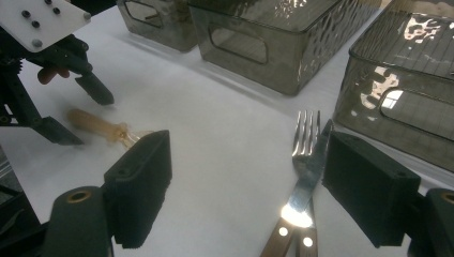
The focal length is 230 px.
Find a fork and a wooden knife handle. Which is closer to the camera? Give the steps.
Fork: pixel (303, 147), depth ≈ 21.5 cm
Wooden knife handle: pixel (280, 240), depth ≈ 15.7 cm
Comparison: 15.7 < 21.5
Closer: wooden knife handle
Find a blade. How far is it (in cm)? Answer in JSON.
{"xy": [296, 215], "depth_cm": 16.8}
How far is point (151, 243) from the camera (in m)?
0.177
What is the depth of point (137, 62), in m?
0.346
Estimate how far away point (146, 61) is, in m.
0.345
